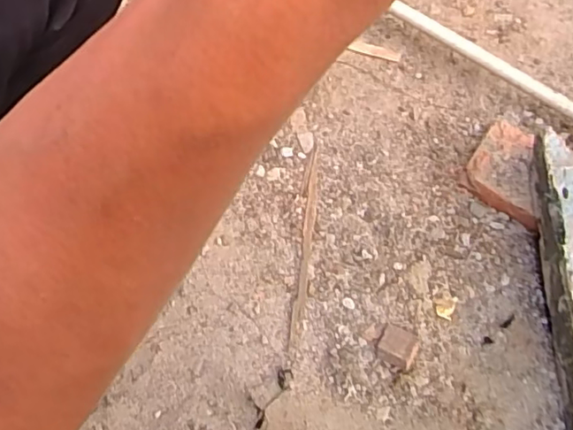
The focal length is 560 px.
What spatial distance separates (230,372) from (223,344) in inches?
1.05

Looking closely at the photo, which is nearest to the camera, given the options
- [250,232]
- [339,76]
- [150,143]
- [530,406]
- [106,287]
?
[150,143]

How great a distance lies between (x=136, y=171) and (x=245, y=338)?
43.5 centimetres

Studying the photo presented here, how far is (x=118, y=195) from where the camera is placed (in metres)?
0.126

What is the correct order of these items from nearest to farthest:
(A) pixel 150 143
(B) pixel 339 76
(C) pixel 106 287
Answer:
(A) pixel 150 143 < (C) pixel 106 287 < (B) pixel 339 76

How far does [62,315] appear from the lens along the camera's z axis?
0.143m

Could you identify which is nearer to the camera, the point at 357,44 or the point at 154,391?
the point at 154,391

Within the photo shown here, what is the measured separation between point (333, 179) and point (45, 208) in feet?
1.587

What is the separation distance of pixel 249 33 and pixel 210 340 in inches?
18.41

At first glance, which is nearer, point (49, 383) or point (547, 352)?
point (49, 383)

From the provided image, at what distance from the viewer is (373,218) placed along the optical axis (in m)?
0.581

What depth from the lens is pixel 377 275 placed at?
0.556 meters

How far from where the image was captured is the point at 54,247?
0.134 meters

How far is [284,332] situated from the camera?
0.538m

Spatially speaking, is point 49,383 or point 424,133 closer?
point 49,383

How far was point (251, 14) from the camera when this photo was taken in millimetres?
103

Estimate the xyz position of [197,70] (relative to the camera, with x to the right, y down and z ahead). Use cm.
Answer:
(-1.7, -2.8, 10.9)

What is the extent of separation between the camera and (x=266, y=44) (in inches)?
4.20

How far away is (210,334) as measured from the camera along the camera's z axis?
1.784 ft

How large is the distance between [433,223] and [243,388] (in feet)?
0.818

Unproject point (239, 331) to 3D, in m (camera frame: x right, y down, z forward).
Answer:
(-0.046, 0.112, 0.542)

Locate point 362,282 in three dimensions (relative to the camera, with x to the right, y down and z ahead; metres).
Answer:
(0.075, 0.067, 0.556)

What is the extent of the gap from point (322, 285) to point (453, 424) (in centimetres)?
17.1
